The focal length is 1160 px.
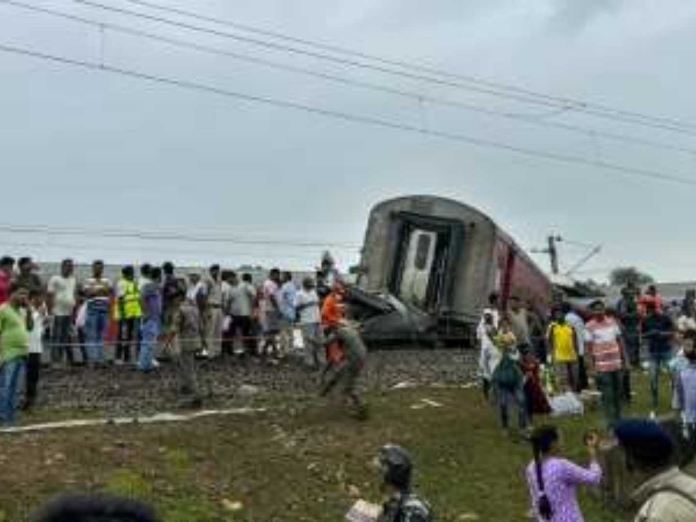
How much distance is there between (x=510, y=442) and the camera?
609 inches

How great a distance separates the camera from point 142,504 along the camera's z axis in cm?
247

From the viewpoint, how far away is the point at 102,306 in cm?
1819

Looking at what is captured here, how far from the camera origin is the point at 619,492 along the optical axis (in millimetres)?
13900

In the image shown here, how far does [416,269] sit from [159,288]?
8.42 m

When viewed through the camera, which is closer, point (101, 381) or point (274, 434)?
point (274, 434)

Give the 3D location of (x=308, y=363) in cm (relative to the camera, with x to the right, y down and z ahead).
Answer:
(-69, 179, 2023)

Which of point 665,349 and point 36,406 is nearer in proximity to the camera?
point 36,406

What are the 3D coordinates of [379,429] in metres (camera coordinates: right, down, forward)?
(0.41, 2.17, 14.99)

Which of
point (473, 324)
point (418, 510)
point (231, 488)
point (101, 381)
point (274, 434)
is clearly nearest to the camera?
point (418, 510)

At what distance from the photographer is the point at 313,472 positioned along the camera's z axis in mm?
12819

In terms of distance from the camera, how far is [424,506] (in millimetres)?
6849

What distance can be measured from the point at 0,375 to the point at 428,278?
44.3 feet

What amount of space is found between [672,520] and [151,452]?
8.28 metres

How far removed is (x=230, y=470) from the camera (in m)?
12.4

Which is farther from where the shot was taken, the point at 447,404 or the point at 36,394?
the point at 447,404

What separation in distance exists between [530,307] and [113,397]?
12442 millimetres

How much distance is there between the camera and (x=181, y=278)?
21069 mm

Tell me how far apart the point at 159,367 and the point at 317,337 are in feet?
10.4

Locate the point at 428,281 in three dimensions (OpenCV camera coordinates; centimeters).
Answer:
(175, 43, 2516)

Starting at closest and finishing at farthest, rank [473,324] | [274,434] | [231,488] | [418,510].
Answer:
[418,510]
[231,488]
[274,434]
[473,324]

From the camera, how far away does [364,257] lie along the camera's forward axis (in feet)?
82.8

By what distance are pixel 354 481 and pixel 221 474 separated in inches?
61.8
